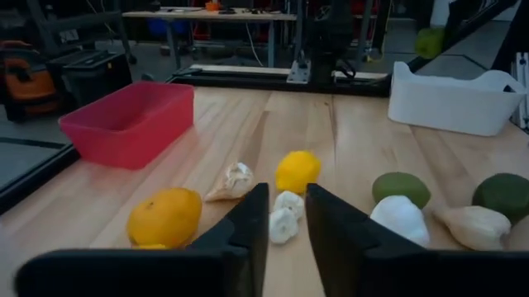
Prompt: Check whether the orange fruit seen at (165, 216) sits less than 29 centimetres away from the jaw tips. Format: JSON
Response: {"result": true}

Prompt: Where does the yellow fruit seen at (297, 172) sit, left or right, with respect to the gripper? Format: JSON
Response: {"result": "right"}

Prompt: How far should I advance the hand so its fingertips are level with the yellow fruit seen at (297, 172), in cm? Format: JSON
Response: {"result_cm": 19.9}

